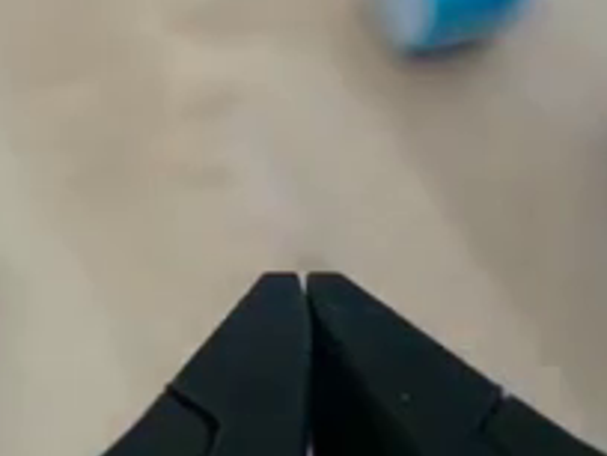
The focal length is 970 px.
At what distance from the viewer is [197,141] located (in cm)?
24.2

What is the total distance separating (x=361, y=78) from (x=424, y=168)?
0.03 m

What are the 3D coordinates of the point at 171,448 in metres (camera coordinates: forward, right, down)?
(0.067, -0.009, 0.015)

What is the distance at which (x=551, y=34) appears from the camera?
290 millimetres

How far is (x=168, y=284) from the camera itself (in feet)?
0.73

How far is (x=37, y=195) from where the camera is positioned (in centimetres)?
22.4

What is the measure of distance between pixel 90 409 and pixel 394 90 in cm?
11.9

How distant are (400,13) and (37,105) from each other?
9.9 cm

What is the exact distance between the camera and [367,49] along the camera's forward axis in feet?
0.89

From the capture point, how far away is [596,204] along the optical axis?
0.27 metres

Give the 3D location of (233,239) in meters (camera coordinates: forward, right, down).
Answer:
(0.233, -0.017, 0.002)

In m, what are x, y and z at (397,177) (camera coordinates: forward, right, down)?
(0.254, 0.024, -0.014)

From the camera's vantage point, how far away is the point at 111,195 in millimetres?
230

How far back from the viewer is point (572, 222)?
0.863 ft

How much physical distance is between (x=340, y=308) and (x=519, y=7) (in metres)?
0.19

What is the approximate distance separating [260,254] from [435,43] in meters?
0.08

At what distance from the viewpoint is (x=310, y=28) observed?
0.27 m

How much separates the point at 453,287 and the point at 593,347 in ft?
0.12
